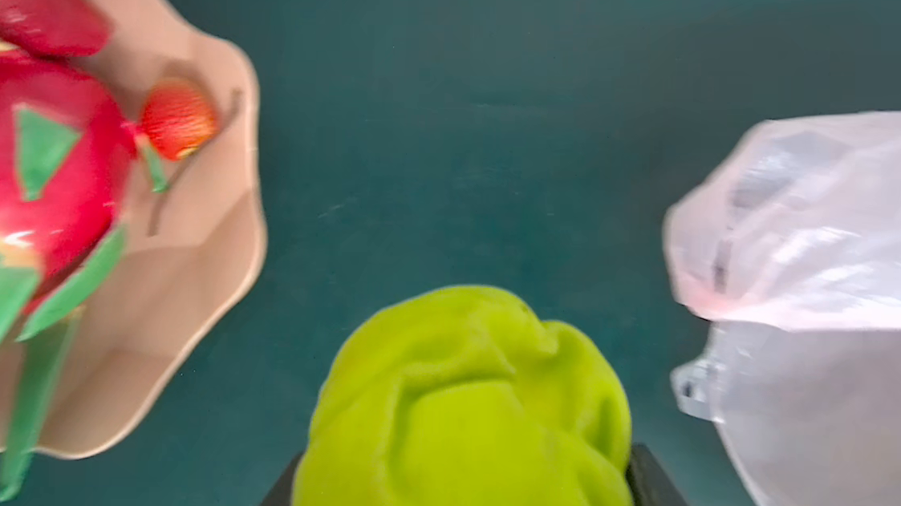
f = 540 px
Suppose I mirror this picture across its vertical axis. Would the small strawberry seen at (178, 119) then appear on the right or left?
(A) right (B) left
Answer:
(A) right
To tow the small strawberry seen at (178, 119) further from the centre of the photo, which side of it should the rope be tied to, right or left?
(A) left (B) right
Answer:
(A) left
